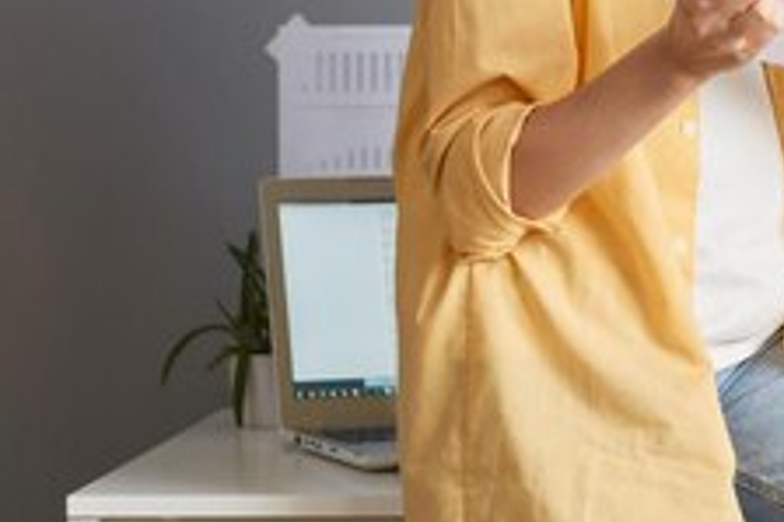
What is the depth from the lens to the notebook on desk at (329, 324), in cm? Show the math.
Edge pixels: (327, 176), (333, 461)
Actual size across the line of sight ≈ 27.6 cm
Apparent size = √((333 − 327)² + (461 − 176)²) = 285 px
Focal length ≈ 2420 px
Depth = focal length × actual size / apparent size = 2420 × 27.6 / 285 = 234.4 cm
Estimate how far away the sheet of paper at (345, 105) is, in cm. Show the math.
Edge pixels: (300, 13), (300, 177)
Actual size across the line of sight ≈ 17.8 cm
Apparent size = 177 − 13 = 164 px
Depth = focal length × actual size / apparent size = 2420 × 17.8 / 164 = 262.7 cm
